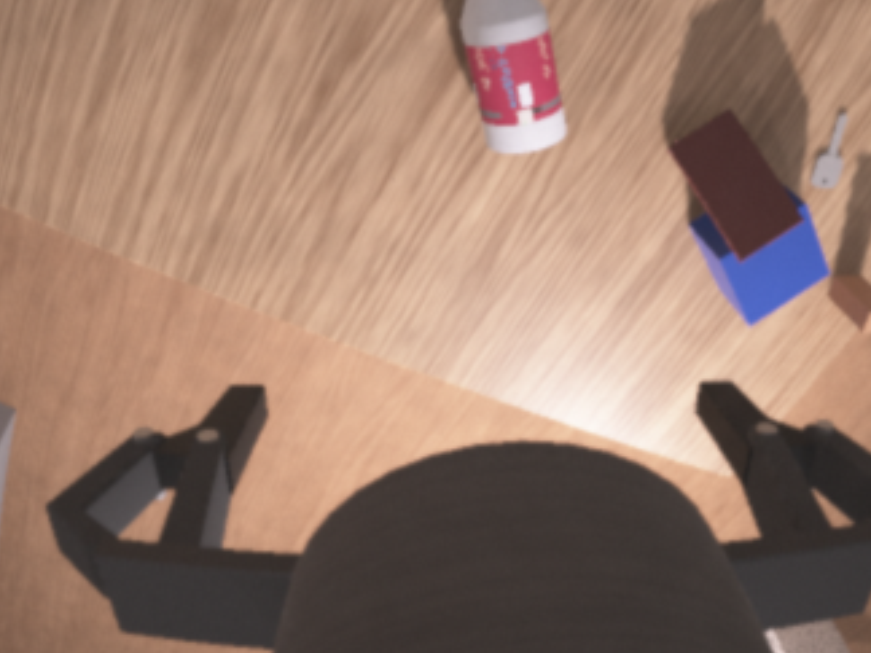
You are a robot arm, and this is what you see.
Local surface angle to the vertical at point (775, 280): 90°
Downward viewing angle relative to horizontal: 55°
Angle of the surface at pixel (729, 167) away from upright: 49°
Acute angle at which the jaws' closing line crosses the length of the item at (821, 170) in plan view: 83°
